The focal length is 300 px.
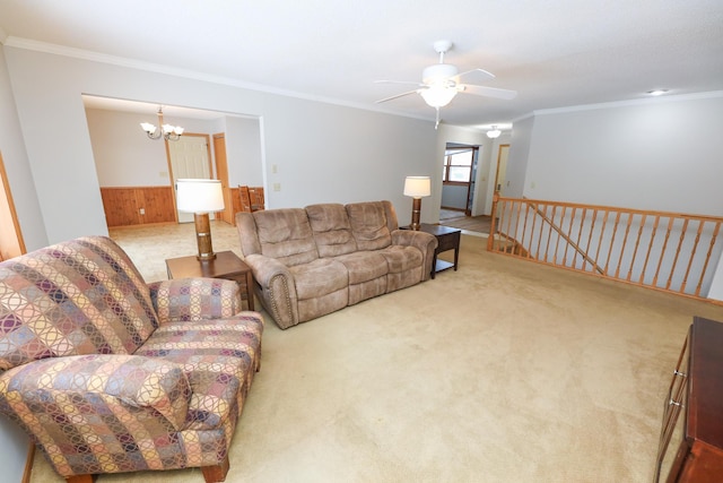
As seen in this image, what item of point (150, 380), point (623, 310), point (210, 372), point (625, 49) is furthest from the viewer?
point (623, 310)

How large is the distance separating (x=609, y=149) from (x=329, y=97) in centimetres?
410

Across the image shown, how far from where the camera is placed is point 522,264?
4207mm

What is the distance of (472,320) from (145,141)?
6.83 metres

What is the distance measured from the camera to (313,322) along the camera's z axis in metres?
2.57

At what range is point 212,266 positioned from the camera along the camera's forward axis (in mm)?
2309

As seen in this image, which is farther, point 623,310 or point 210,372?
point 623,310

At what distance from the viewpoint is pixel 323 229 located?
3154 mm

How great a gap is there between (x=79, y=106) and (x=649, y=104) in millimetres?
6473

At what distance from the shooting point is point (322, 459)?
1.38 meters

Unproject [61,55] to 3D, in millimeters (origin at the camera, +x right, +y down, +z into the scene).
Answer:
(-2576, -1591, 2541)

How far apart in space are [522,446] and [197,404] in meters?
1.52

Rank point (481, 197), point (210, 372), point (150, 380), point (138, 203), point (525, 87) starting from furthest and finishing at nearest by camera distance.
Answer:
point (481, 197) > point (138, 203) > point (525, 87) > point (210, 372) > point (150, 380)

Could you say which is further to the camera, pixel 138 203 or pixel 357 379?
pixel 138 203

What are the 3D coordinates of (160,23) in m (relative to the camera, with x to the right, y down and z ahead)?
(-1.40, -1.52, 2.06)

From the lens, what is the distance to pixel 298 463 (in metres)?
1.36

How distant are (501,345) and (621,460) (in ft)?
3.07

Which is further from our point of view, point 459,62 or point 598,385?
point 459,62

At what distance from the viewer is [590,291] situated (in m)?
3.31

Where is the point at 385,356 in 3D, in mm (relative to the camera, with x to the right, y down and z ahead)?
(175, 831, 2133)

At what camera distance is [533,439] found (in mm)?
1496

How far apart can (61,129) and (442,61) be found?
133 inches

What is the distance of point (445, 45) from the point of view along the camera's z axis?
2.29 meters
